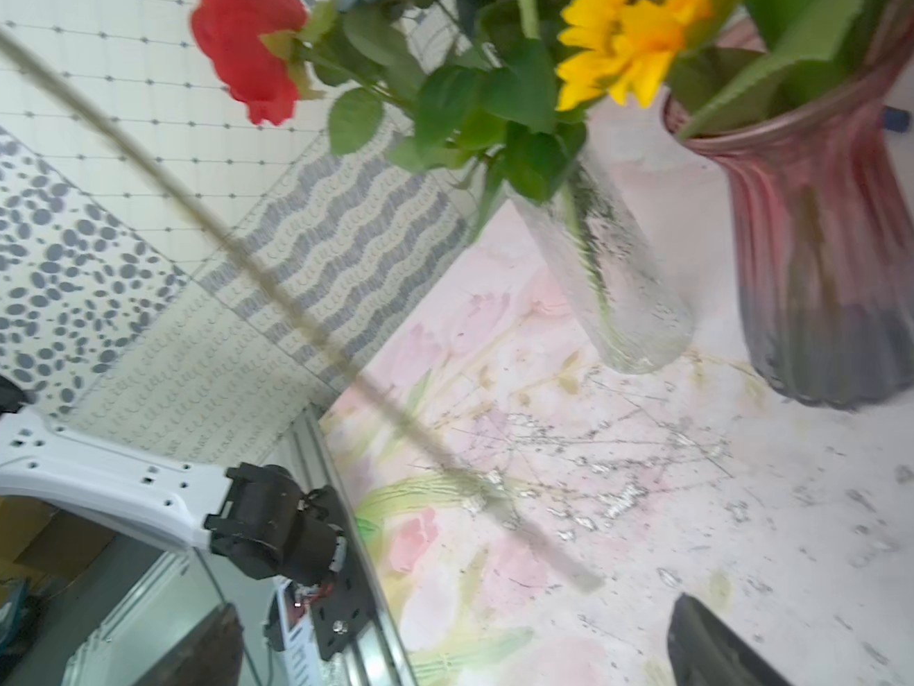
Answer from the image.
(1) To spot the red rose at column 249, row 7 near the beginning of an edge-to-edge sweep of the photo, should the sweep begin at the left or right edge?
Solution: left
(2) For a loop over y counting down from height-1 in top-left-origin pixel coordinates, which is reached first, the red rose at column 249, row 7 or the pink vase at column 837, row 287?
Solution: the pink vase
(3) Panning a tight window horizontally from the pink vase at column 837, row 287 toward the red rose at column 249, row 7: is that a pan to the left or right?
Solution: left
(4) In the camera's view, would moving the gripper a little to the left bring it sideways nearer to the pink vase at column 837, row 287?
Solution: no
